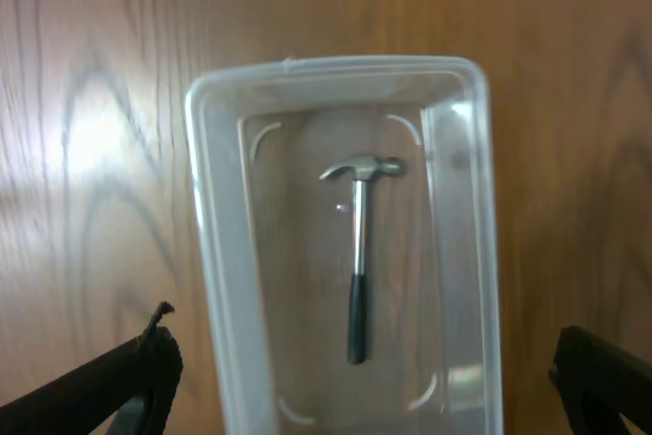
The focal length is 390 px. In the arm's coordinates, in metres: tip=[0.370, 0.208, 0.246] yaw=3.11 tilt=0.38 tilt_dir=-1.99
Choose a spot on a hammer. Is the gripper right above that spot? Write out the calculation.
Hammer: pixel (368, 167)
Spot straight below the gripper: (320, 233)
Gap right in the image ≈ 0.042 m
Gap up in the image ≈ 0.058 m
Image right, in the arm's axes = (cos(yaw), sin(yaw)) = (cos(3.11), sin(3.11)) = (-1.000, 0.032)
Image up, in the arm's axes = (-sin(yaw), cos(yaw)) = (-0.032, -1.000)
Move = gap right · image right + gap up · image up = 0.042 · (-1.000, 0.032) + 0.058 · (-0.032, -1.000) = (-0.044, -0.057) m
Target = tip + move = (0.370, 0.208) + (-0.044, -0.057) = (0.326, 0.151) m
Length of the move = √((-0.044)² + (-0.057)²) = 0.072 m
Lined up (within 0.02 m)? 0.072 ≥ 0.02, so no
